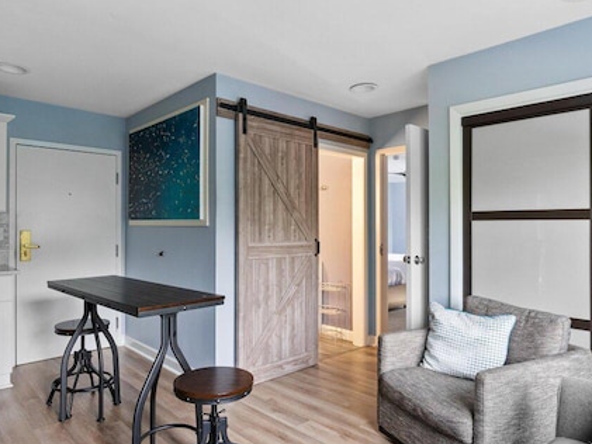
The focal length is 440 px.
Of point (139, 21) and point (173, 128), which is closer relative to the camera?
point (139, 21)

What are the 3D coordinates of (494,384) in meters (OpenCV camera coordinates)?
(0.87, 0.71, 1.95)

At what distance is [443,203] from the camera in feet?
10.3

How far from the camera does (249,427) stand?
8.90 feet

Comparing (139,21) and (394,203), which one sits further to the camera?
(394,203)

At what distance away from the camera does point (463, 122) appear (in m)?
3.07

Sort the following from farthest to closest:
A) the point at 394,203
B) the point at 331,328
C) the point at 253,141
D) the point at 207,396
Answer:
the point at 394,203
the point at 331,328
the point at 253,141
the point at 207,396

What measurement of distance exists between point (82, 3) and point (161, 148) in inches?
70.4

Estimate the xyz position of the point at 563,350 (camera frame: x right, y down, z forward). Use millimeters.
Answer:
(1351, 655, 2276)

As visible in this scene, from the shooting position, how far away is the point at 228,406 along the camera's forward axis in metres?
3.07

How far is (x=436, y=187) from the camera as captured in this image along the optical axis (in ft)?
10.4

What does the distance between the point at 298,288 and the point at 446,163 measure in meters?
1.67

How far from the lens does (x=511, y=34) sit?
274cm

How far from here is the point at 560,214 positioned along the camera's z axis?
2680 mm

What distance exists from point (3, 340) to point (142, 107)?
2.41 meters

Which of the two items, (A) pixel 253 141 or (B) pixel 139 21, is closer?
(B) pixel 139 21

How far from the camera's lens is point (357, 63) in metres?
3.21

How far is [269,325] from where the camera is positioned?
3.67 m

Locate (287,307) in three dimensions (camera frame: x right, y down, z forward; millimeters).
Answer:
(-80, 751, 3842)

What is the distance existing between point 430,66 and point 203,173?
6.17 feet

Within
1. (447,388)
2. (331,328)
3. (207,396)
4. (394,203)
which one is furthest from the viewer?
(394,203)

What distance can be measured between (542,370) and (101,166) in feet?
13.7

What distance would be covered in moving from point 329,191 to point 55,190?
297 centimetres
